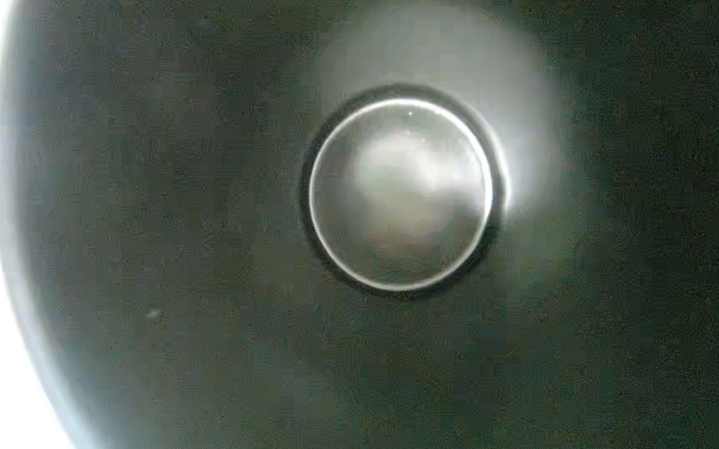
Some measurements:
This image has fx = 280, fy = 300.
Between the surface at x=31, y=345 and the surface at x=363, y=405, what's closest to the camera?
the surface at x=31, y=345

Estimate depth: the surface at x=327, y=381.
about 11 centimetres

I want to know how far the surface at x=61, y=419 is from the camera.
about 6 centimetres

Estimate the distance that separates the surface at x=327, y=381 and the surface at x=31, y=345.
about 8 centimetres

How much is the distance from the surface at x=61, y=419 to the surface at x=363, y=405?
about 8 centimetres

